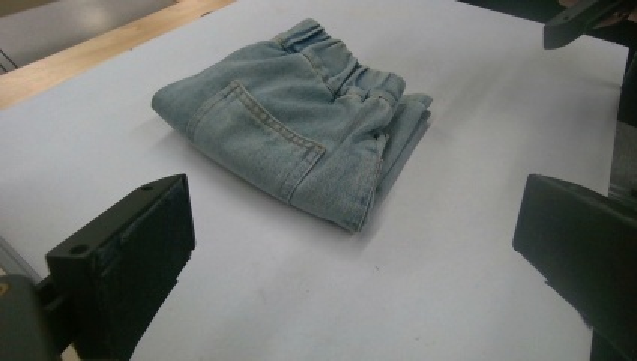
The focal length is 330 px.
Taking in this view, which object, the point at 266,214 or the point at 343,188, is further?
the point at 266,214

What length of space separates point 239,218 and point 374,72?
170 mm

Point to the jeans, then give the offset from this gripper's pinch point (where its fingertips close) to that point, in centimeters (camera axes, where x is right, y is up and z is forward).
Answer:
(301, 119), offset (-2.4, 5.0, 14.5)

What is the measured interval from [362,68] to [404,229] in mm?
146

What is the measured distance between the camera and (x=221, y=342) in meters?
0.189

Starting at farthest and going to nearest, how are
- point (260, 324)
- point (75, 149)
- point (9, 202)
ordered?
point (75, 149) → point (9, 202) → point (260, 324)

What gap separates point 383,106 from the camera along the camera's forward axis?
0.254 meters

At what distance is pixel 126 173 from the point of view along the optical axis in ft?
0.872

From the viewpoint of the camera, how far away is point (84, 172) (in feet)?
0.868

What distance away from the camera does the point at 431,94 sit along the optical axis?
0.352 m

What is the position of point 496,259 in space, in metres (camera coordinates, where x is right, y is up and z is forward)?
(0.126, -0.056, 0.230)

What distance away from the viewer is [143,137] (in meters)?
0.292

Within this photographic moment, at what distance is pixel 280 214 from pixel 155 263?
17.4 centimetres

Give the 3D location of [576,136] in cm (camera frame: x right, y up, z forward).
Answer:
(25.2, 4.4, 31.7)

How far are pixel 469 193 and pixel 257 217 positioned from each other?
0.172 m

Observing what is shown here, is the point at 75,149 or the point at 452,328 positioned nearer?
the point at 452,328

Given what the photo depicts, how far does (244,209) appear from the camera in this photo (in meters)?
0.248

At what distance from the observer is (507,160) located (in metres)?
0.293
